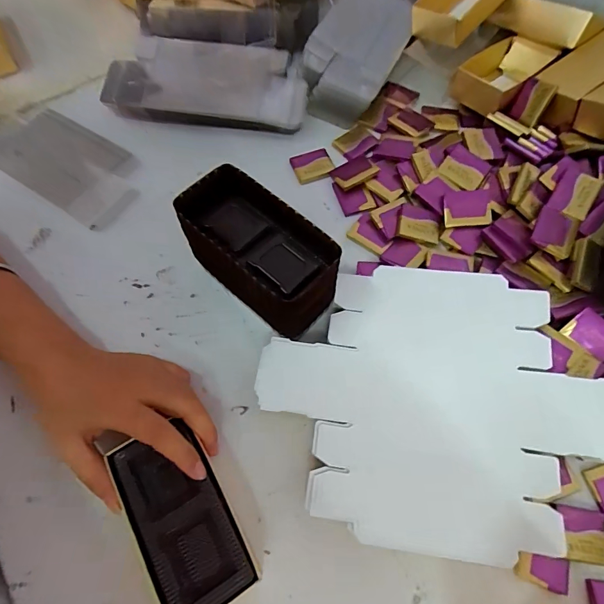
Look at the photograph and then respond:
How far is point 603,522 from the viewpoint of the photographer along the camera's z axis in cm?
26.9

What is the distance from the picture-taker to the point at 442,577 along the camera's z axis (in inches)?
10.21

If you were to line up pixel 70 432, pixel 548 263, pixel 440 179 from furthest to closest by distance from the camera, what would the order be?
pixel 440 179, pixel 548 263, pixel 70 432

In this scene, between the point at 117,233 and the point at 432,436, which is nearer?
the point at 432,436

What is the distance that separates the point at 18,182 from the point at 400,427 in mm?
426

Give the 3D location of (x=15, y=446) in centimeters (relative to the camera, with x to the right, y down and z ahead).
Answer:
(-21.4, 10.8, 29.4)

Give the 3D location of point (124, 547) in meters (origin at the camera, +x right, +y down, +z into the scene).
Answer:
(-0.120, 0.166, 0.265)

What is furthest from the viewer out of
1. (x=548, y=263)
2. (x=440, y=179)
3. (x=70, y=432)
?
(x=440, y=179)

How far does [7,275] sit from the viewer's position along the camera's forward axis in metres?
0.314

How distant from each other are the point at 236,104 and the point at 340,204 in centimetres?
17.1

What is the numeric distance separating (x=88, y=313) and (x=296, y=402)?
19.7cm

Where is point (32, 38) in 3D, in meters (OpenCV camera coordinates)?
(-0.343, -0.335, 0.500)

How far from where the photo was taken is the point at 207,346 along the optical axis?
0.327 m

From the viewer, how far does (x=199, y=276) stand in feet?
1.151

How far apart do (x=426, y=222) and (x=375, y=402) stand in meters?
0.172

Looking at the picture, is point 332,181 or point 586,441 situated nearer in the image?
point 586,441

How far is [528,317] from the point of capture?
29.1 centimetres

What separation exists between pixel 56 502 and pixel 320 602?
19.4 cm

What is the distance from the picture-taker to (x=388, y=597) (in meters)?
0.255

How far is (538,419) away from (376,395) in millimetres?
110

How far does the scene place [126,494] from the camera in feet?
0.826

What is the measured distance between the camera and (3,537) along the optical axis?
0.881ft

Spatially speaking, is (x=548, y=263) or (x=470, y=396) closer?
(x=470, y=396)
